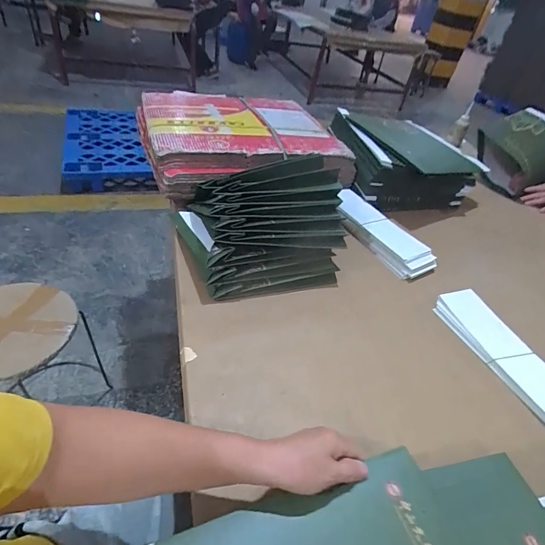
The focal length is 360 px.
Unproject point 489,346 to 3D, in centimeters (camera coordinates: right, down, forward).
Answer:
(39.1, 13.4, 65.1)

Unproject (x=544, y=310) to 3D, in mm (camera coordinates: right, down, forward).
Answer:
(584, 82, 775)

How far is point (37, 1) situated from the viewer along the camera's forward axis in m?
2.116

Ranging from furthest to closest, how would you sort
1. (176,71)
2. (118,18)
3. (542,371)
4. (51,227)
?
(176,71)
(118,18)
(51,227)
(542,371)

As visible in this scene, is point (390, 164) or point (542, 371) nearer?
point (542, 371)

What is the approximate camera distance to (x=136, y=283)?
1465mm

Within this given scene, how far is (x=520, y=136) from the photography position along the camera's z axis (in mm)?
1168

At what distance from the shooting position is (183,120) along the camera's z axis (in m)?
0.898

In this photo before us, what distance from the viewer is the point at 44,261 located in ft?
4.917

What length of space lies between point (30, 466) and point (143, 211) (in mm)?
1660

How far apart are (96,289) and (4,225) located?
519 mm

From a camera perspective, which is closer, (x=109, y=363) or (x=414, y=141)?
(x=414, y=141)

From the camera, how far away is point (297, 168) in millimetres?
718

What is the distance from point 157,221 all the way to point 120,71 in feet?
4.218

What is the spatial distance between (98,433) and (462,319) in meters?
0.632

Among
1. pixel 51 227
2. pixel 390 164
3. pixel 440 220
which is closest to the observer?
pixel 390 164

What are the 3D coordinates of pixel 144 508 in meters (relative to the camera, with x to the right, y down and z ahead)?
(-0.180, 0.332, 0.507)

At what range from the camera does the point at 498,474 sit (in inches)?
18.55

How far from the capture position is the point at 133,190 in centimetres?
193.4

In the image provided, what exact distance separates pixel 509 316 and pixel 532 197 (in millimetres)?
558

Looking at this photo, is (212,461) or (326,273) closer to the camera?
(212,461)

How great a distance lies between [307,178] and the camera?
0.712m

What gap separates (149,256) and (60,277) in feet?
1.215
